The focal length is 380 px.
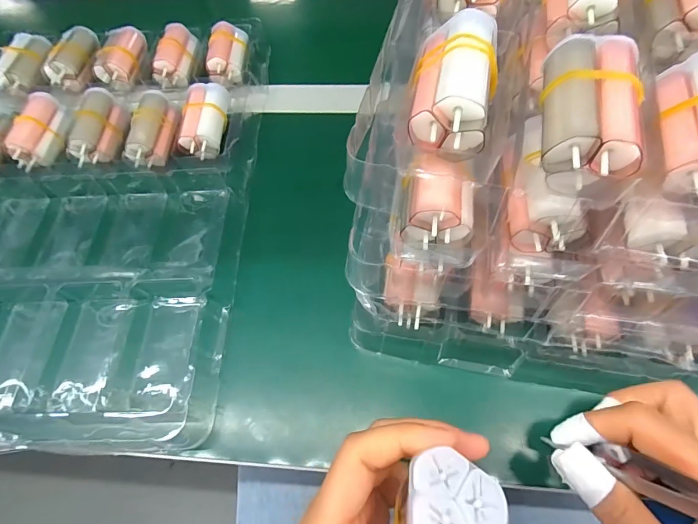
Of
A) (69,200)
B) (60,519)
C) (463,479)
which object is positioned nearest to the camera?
(463,479)

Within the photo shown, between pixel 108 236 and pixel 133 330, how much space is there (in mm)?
93

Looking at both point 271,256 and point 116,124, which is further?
point 116,124

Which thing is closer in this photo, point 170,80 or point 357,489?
point 357,489

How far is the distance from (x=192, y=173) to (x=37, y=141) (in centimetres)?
13.3

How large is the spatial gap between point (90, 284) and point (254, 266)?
112 millimetres

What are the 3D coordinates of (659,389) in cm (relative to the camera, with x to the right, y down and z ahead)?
(15.8, 6.5, 19.4)

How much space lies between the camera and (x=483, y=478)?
14.5 centimetres

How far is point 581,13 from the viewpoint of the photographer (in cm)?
19.7

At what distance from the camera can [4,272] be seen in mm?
282

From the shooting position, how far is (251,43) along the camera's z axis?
39.3cm

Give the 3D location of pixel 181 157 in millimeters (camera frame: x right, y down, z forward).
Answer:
(-142, -88, 322)

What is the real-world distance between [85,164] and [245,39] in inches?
7.67

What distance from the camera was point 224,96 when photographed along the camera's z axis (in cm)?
33.6

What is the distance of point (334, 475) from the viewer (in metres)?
0.155

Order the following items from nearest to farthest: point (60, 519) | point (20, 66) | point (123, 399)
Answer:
point (123, 399), point (20, 66), point (60, 519)

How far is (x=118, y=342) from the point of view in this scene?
0.260 metres

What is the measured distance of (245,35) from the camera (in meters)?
0.385

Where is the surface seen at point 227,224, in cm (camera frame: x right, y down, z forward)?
(-9.6, -2.9, 30.0)

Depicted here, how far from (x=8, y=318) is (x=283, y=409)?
8.25 inches

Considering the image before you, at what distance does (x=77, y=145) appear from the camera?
31.7cm

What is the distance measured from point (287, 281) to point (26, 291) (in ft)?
0.623

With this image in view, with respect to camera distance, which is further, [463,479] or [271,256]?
[271,256]
